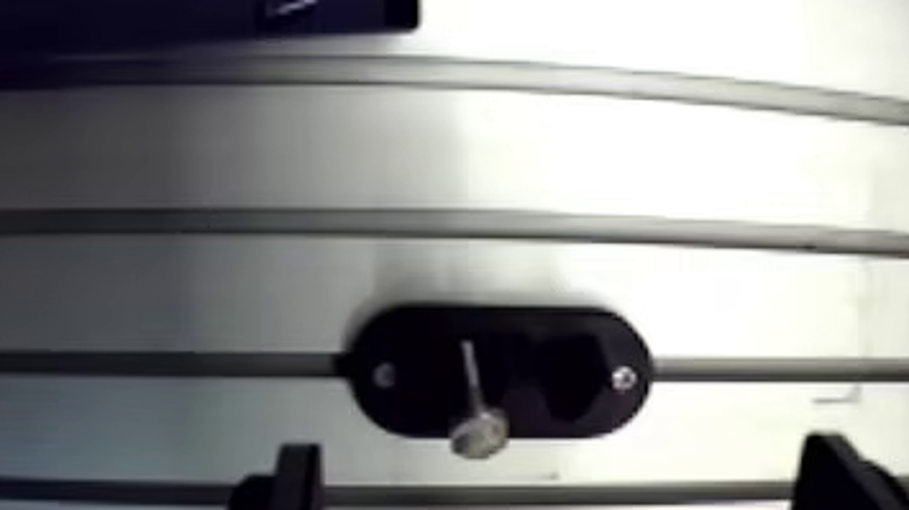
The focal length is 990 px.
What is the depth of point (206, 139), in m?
0.309
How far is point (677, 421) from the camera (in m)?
0.350
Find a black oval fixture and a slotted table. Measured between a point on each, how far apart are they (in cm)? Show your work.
Black oval fixture: pixel (503, 372), depth ≈ 32.2 cm
Slotted table: pixel (80, 147), depth ≈ 30.8 cm
Difference in the image plane ≈ 15.7 cm
Depth difference = 32.2 - 30.8 = 1.4 cm
Total distance = sqrt(difference in the image plane^2 + depth difference^2) = sqrt(15.7^2 + 1.4^2) = 15.8 cm
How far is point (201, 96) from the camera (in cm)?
30.5
